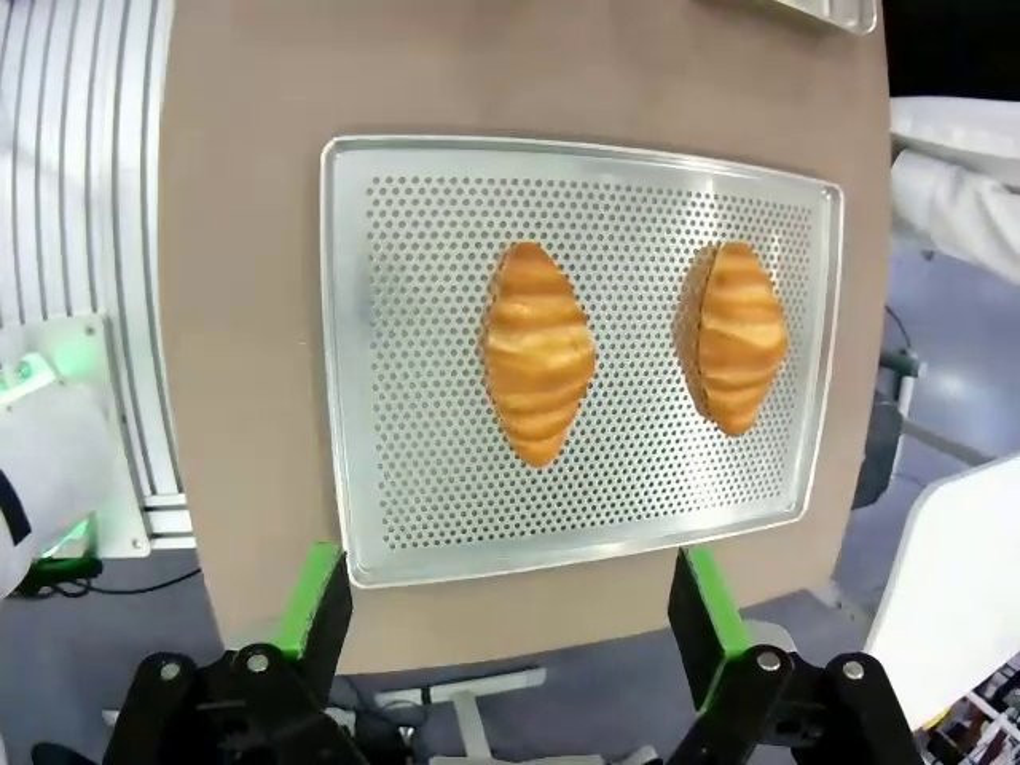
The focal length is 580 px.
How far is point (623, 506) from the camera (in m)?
0.443
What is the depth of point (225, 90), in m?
0.299
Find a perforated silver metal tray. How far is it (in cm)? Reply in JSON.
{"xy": [440, 502], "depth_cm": 40.4}
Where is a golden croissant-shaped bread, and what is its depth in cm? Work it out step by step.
Location: (536, 338)
Opposite edges: (524, 242), (552, 459)
Size in the image = √((552 − 524)² + (459 − 242)²) = 219 px
Real size ≈ 14.3 cm
Distance = focal length × real size ÷ size in the image = 580 × 14.3 ÷ 219 = 37.9 cm
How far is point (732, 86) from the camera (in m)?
0.378
